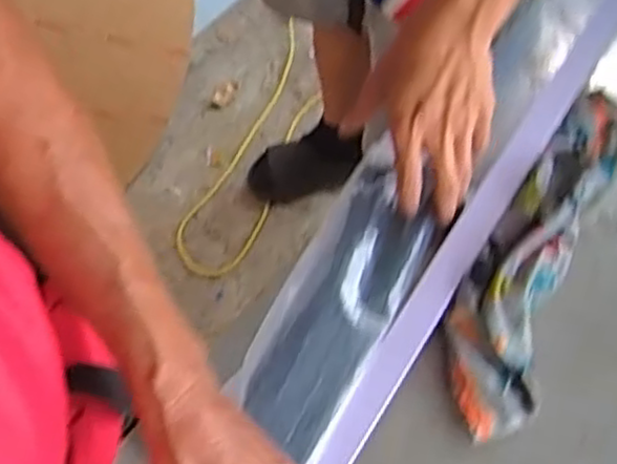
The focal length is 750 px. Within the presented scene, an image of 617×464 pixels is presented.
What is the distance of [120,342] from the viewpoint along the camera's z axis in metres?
0.378

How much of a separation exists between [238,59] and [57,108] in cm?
134.8

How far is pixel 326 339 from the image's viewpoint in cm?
55.6

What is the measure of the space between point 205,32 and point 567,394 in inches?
53.60

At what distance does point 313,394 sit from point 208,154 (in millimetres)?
1068

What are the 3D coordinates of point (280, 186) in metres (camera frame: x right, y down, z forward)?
(-0.056, -0.092, 1.513)

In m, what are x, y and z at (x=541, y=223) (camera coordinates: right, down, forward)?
(0.179, -0.007, 0.578)

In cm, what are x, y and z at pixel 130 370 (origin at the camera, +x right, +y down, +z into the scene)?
(-8.9, 6.9, 37.7)

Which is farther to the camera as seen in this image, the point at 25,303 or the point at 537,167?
the point at 537,167

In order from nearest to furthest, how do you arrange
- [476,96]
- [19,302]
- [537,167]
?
[19,302] < [476,96] < [537,167]

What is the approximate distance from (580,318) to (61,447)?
1.297 ft

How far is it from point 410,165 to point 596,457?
0.832 feet

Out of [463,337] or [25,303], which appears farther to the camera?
[463,337]

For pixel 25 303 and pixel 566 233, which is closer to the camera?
pixel 25 303

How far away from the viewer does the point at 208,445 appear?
0.384 meters

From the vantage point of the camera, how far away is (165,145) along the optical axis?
5.127ft

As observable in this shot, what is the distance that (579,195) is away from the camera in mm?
587

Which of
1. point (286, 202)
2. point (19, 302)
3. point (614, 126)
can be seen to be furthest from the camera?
point (286, 202)

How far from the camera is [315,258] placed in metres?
0.591

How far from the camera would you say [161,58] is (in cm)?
142.7

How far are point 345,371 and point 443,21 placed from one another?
0.261m

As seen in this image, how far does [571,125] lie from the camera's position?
0.640 metres

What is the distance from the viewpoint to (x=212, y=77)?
1668 mm
